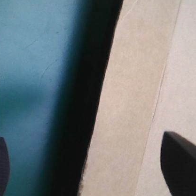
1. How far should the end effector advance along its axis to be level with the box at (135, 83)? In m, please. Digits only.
0.088
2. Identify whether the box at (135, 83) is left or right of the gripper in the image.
right
